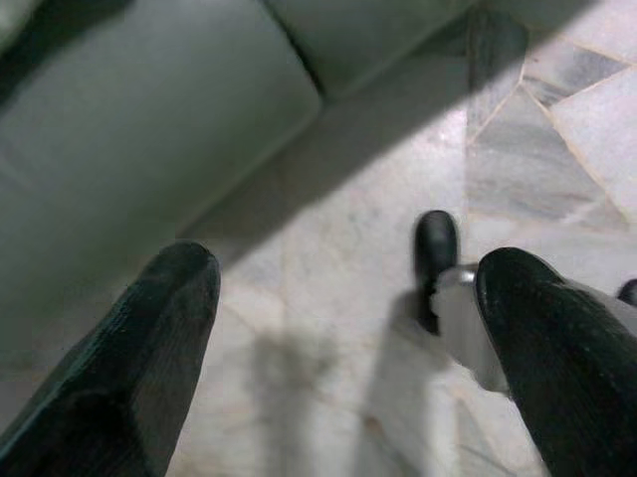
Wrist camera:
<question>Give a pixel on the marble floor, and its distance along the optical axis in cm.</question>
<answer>(328, 259), 67cm</answer>
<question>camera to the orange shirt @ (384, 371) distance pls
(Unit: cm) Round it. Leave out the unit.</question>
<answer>no orange shirt in view</answer>
